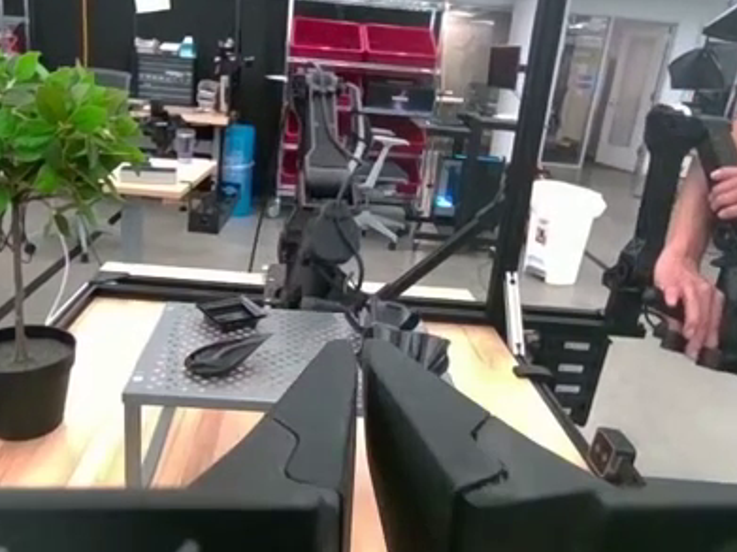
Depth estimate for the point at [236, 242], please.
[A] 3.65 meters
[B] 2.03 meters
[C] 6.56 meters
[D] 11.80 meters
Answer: A
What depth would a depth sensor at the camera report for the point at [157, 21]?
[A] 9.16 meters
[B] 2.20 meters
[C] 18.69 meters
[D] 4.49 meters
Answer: D
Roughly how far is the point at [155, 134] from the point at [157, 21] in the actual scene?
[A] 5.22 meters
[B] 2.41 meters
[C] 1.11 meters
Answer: B
